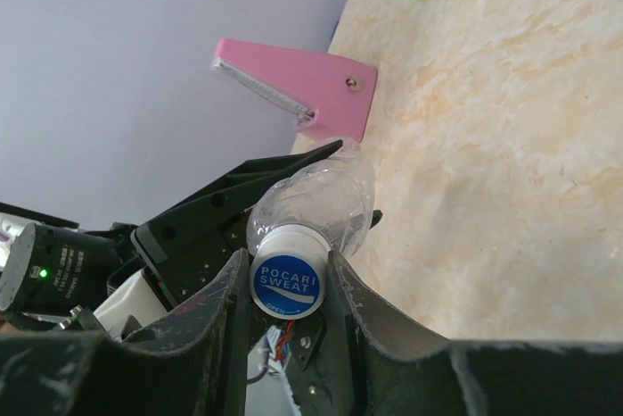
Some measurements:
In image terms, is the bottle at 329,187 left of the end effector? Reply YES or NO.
NO

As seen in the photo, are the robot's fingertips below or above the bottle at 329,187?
below

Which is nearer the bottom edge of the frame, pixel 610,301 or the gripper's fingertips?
pixel 610,301

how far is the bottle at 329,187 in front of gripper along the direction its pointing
4.9 cm

